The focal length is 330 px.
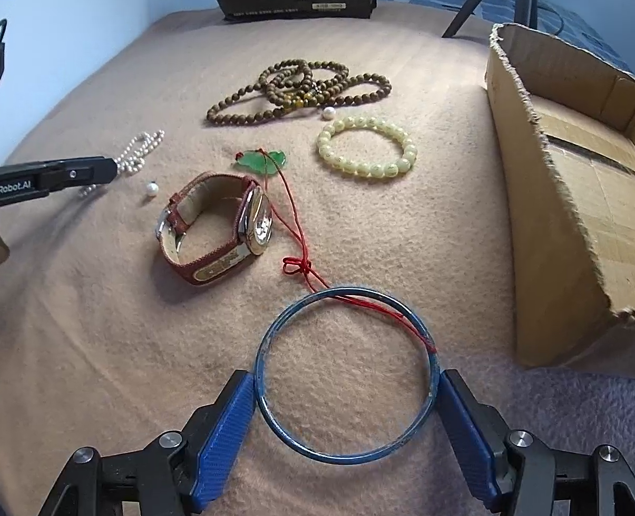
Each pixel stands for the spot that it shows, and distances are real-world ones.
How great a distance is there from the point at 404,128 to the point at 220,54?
10.62 inches

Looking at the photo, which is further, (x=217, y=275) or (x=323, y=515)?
(x=217, y=275)

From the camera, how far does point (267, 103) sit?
233 millimetres

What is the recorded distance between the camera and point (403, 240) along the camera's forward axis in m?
0.148

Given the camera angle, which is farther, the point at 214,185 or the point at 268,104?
the point at 268,104

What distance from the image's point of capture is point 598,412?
9.0 centimetres

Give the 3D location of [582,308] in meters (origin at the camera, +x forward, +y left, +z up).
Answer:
(0.066, -0.072, -0.012)

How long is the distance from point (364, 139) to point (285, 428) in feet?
0.548

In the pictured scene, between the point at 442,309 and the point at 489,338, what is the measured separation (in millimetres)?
24

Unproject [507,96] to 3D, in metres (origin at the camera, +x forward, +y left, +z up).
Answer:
(0.137, -0.098, 0.090)

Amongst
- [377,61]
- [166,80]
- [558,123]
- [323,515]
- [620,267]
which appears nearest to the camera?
[323,515]

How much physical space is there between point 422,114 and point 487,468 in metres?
0.216

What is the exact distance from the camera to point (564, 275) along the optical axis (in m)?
0.076

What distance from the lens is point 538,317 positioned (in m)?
0.094

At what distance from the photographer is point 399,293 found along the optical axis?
0.440 feet

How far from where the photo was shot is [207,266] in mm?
138

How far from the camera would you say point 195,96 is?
262 millimetres

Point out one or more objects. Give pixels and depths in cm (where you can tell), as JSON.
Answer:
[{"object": "cardboard box", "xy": [611, 224], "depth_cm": 13.5}, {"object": "red-strapped watch", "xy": [218, 233], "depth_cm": 16.5}, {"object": "blue bangle", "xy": [345, 374]}]
